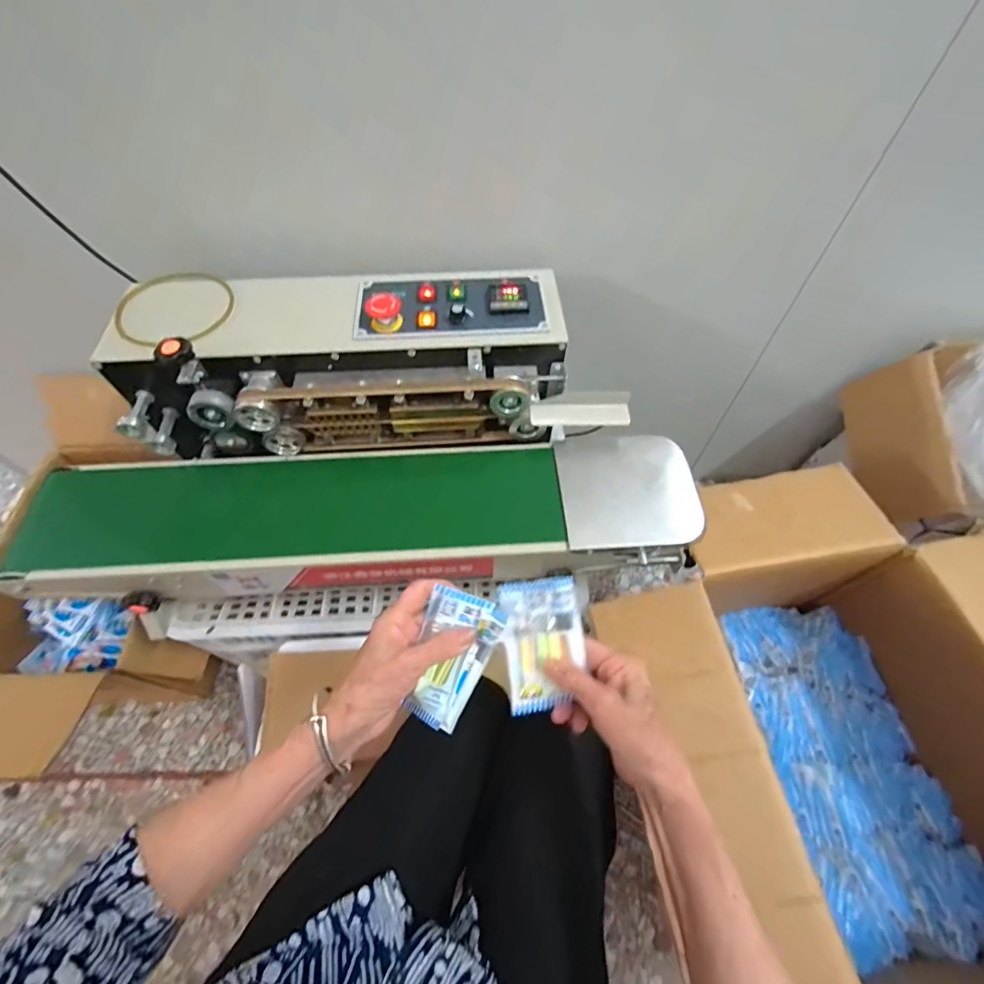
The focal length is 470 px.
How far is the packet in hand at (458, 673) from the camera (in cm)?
37.8
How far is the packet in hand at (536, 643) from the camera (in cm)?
38.4
